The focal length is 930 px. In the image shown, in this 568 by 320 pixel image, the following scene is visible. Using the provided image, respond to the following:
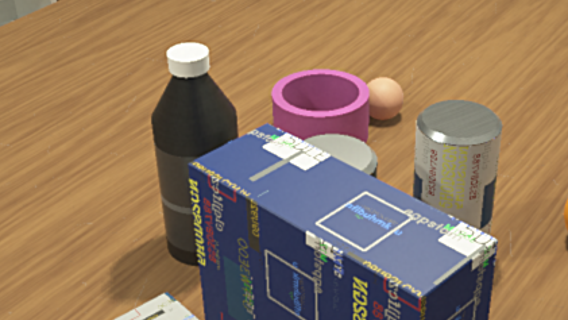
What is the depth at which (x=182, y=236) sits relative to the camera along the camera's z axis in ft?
2.467

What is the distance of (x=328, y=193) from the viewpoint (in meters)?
0.499

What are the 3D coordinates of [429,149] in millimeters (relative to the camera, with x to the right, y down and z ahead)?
(110, -8, 702)

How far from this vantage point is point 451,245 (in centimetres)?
45.8

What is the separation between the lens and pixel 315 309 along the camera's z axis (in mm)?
495

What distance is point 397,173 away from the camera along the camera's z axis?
86.9 cm

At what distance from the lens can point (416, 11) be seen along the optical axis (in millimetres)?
1176

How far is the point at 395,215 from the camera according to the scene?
1.577 ft

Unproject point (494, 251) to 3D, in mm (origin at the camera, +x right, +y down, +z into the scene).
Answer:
(106, 46, 463)

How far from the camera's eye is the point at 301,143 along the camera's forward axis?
542 millimetres

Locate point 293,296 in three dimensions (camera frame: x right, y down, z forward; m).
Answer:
(0.005, 0.074, 0.505)

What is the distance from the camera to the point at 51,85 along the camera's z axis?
1.035m
